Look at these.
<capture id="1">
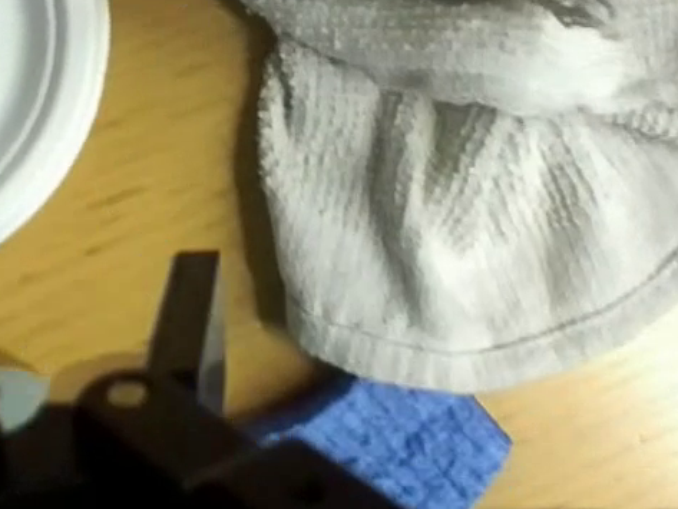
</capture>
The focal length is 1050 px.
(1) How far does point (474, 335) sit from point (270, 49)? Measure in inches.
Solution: 4.8
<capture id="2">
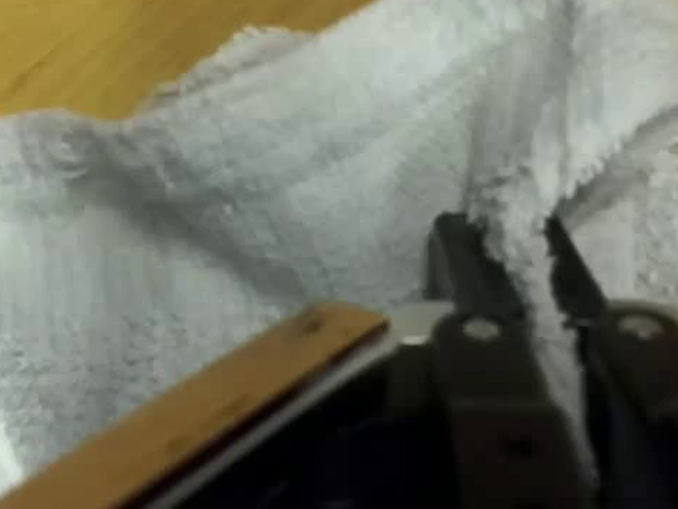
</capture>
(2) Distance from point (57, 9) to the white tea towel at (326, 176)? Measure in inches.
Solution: 3.8
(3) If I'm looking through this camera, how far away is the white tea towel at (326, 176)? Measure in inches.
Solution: 7.5
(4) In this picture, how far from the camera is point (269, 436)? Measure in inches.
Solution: 4.1
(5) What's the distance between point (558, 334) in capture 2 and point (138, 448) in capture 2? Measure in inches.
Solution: 2.3
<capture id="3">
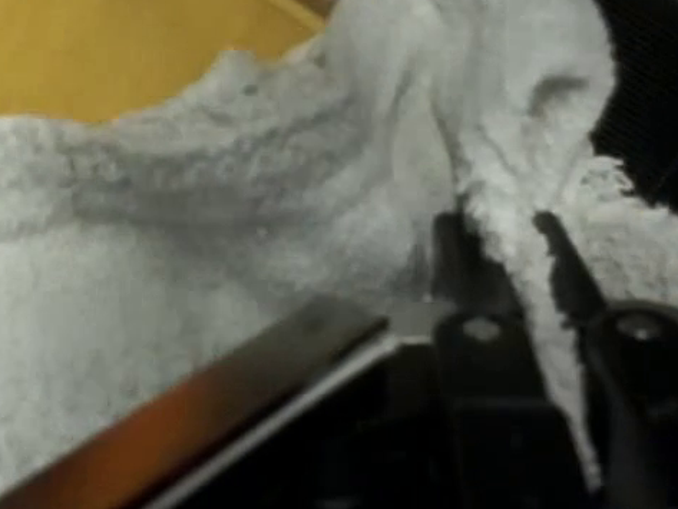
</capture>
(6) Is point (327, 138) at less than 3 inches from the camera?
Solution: no
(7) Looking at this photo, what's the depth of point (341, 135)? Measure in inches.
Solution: 6.8
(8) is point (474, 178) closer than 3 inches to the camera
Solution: no
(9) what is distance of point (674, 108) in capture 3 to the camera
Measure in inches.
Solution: 35.8
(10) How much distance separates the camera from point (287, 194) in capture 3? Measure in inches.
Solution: 6.7
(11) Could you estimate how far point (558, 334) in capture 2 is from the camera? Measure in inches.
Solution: 5.4
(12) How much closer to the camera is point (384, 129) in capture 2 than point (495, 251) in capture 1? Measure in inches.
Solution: 7.0
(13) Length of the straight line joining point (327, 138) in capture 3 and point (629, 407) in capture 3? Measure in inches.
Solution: 2.9
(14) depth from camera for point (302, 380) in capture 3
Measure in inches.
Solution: 4.5
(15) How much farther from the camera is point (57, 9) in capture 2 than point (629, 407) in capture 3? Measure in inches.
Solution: 5.2
